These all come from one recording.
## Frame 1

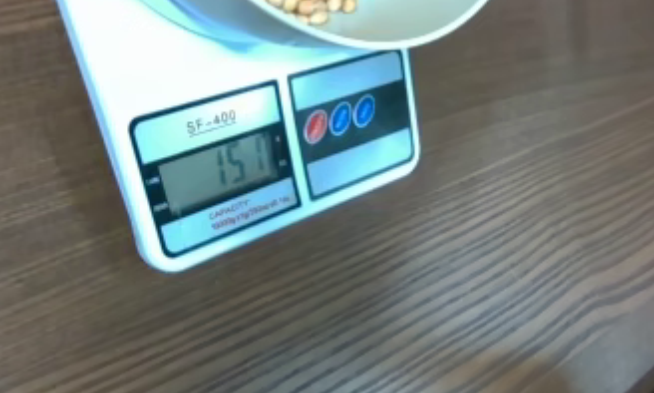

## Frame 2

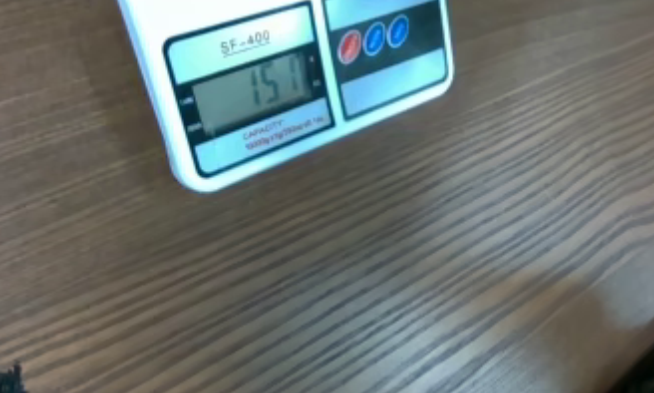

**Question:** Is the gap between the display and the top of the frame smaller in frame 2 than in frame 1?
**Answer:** yes

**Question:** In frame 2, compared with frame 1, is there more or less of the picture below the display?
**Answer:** more

